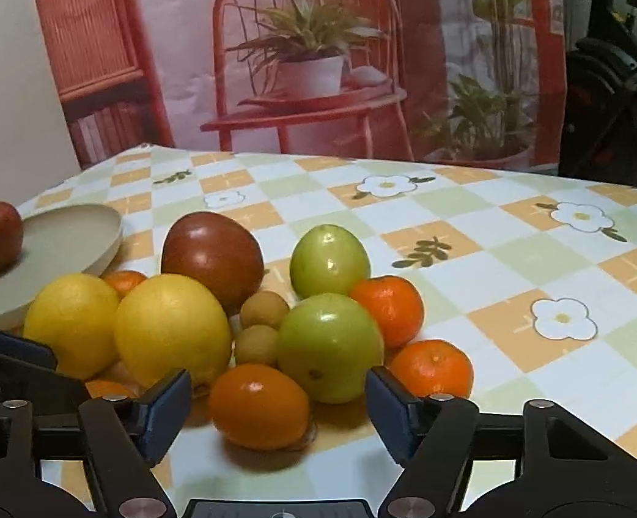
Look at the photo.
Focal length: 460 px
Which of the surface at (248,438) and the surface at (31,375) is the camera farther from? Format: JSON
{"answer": "surface at (248,438)"}
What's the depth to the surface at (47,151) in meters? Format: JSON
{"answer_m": 1.087}
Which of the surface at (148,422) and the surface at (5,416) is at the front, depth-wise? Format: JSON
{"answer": "surface at (5,416)"}
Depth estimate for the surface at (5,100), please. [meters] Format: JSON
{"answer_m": 0.988}
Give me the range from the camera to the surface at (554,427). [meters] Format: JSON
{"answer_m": 0.080}
